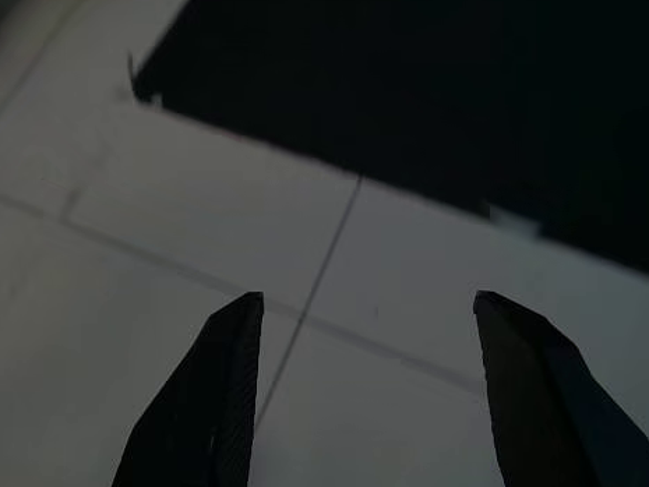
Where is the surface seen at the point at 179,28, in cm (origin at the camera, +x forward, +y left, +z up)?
(90.6, 23.5, 34.8)

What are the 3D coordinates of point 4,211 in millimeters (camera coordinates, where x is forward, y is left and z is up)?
(803, 462, 46)

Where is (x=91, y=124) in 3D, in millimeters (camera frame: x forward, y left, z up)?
(849, 355, 180)

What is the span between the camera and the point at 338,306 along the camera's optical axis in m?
0.746

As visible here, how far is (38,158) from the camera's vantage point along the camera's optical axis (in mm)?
831

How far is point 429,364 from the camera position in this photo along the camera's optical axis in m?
0.717

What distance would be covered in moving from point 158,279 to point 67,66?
39.7 cm

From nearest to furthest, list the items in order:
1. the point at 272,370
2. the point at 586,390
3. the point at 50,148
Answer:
the point at 586,390, the point at 272,370, the point at 50,148

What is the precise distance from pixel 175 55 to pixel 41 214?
0.320m

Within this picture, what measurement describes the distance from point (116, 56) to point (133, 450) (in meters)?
0.932

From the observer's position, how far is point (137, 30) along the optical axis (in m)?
0.907

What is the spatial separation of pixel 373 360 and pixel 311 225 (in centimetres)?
20.4

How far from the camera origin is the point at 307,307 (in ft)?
2.444

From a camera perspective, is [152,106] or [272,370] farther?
[152,106]

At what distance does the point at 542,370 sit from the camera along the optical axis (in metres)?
0.082

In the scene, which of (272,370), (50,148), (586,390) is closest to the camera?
(586,390)

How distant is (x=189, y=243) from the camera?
2.569ft

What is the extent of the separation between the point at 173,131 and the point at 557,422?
2.736ft

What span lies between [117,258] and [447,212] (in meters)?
0.461

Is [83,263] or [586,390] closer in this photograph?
[586,390]

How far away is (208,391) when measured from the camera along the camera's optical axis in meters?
0.078

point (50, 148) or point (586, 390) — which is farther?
point (50, 148)

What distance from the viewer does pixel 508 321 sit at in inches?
3.84
